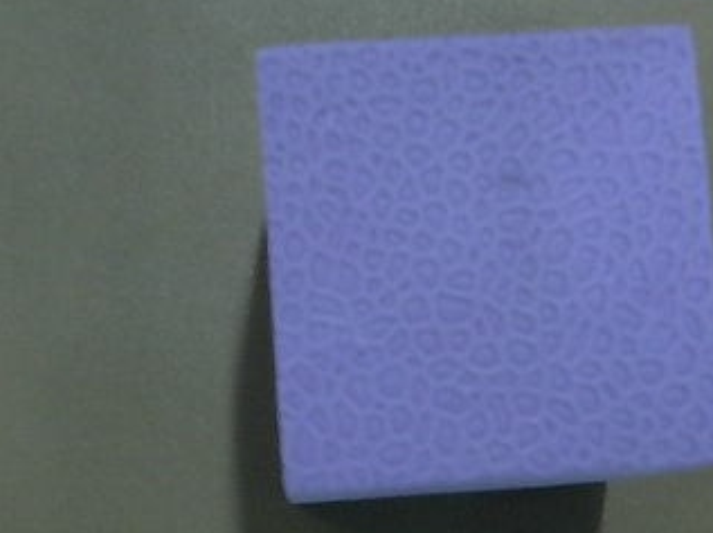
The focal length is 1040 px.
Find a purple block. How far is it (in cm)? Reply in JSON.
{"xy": [493, 250], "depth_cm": 13.9}
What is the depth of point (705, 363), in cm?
13.9
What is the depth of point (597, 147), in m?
0.14
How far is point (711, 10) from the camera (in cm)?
20.4
